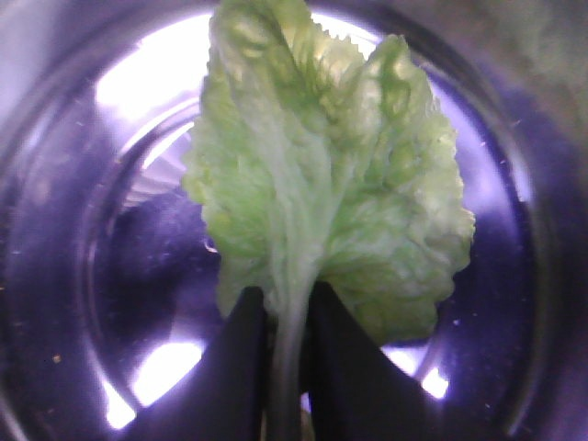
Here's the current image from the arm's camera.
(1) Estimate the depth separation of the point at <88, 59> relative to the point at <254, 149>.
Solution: 2.9 cm
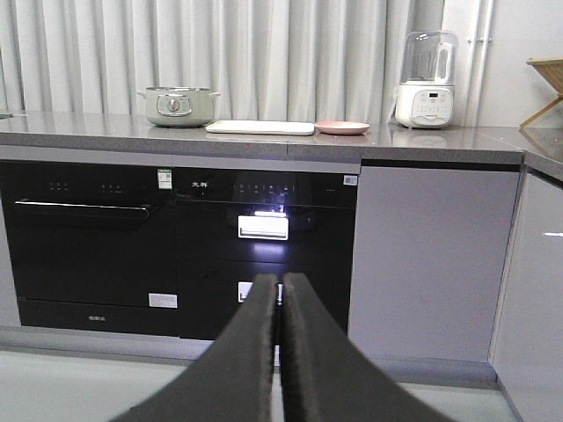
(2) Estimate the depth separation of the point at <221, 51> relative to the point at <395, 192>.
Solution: 51.9 cm
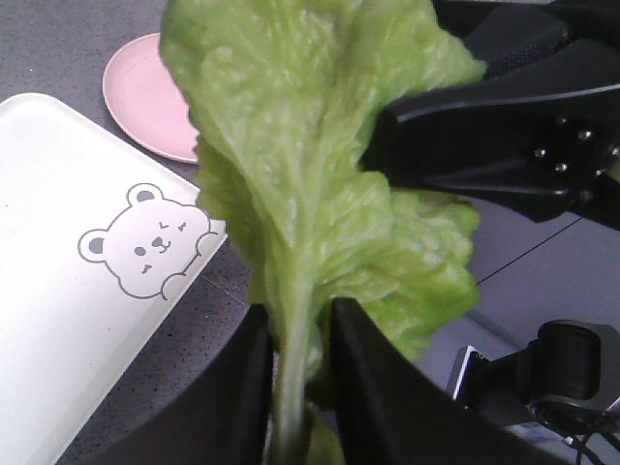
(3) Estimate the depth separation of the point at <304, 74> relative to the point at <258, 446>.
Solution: 4.5 cm
